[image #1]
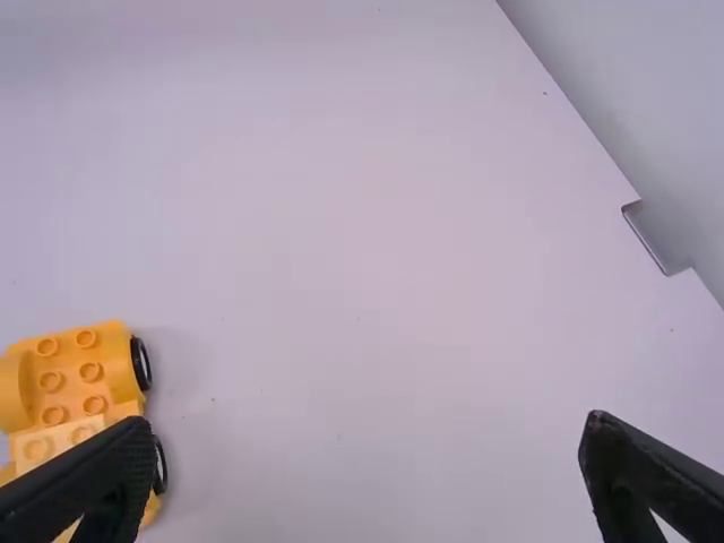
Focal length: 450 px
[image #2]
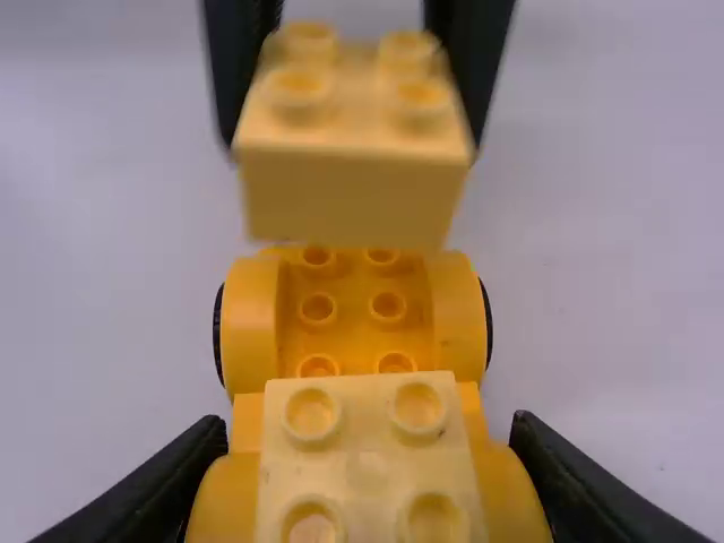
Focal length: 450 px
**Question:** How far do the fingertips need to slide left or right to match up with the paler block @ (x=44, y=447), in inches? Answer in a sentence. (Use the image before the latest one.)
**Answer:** The lateral offset of the paler block @ (x=44, y=447) from the gripper fingertips is 5.0 inches left.

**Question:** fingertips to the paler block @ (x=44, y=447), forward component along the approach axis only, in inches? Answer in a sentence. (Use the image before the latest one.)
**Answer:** The forward distance from the fingertips along the approach axis to the paler block @ (x=44, y=447) is 2.2 inches.

